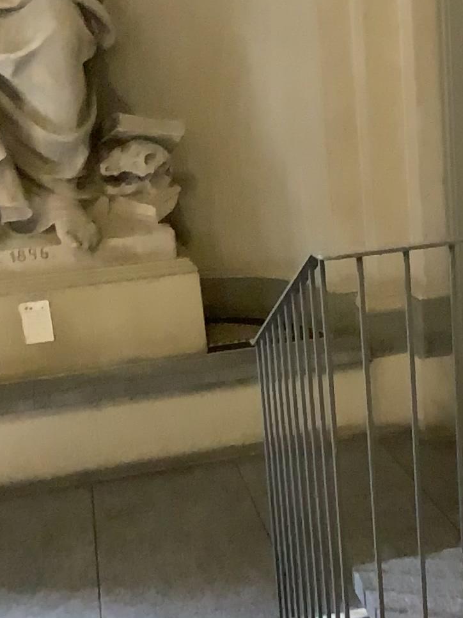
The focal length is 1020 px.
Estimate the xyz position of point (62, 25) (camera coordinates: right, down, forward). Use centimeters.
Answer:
(-76, -129, 474)

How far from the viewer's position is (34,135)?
4824 millimetres

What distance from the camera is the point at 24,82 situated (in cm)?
467

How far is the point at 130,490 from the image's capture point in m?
4.83

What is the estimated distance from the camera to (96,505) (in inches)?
186

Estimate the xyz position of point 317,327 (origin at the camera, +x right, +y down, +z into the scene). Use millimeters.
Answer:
(203, 44, 2413)

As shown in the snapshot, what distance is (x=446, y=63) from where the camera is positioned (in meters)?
4.44

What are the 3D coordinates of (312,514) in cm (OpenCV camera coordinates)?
(20, 51, 252)

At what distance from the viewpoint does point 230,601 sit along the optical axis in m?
3.71

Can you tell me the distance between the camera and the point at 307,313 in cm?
250

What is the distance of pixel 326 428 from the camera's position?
240 cm

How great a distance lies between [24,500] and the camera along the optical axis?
4866 millimetres
